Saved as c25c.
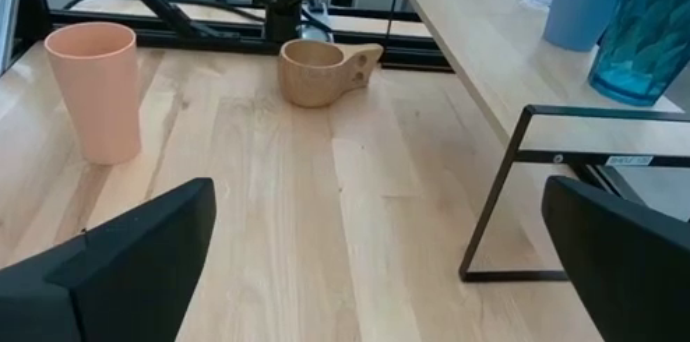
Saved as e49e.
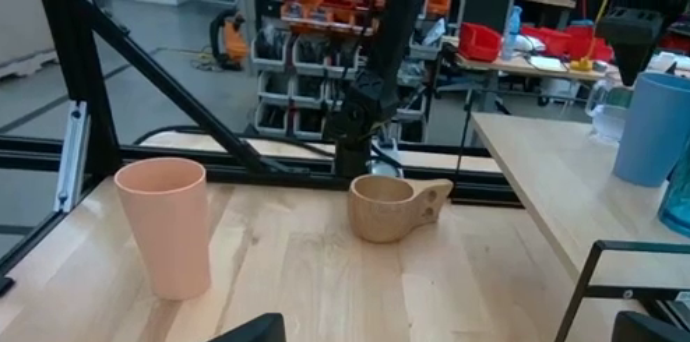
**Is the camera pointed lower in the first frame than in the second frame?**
yes

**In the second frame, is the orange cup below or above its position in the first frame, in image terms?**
below

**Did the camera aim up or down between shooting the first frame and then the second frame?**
up

